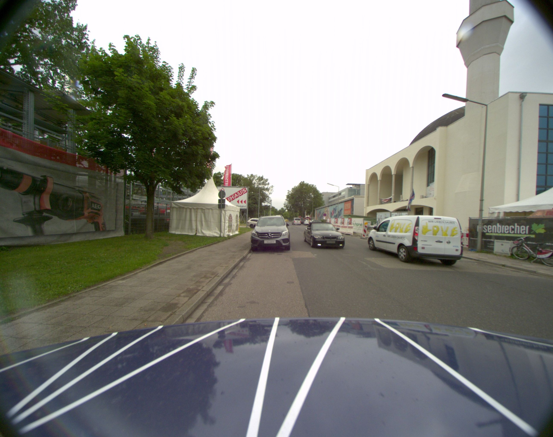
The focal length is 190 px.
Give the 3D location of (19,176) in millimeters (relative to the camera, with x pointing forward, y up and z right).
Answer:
(6553, 1479, -8720)

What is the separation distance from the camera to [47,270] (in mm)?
5042

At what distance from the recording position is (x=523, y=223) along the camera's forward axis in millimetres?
9248

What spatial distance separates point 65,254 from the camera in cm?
662

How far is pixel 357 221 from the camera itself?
2398cm

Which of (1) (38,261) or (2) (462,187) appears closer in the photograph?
(1) (38,261)

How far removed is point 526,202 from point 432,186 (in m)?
12.2

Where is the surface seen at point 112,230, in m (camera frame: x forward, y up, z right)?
(10.36, -0.54, -8.78)

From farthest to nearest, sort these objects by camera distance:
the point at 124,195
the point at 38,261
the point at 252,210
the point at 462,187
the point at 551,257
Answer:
the point at 252,210
the point at 462,187
the point at 124,195
the point at 551,257
the point at 38,261

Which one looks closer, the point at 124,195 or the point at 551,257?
the point at 551,257

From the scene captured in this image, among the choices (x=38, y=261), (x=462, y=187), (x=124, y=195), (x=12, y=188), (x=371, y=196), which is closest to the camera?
(x=38, y=261)

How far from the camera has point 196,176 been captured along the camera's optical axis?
9821 mm

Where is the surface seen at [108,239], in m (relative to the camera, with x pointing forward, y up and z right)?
(10.06, -0.95, -8.76)

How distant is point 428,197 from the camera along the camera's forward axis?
79.4 ft

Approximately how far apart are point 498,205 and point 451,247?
1534 cm

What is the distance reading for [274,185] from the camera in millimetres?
77201

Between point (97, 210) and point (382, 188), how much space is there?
1611 inches

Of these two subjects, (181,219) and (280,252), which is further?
(181,219)

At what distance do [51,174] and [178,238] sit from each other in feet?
20.2

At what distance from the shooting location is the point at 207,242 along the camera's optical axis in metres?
11.4

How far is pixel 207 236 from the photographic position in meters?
13.5

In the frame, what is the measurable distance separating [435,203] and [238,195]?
2260 cm

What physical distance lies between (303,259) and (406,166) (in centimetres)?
2985
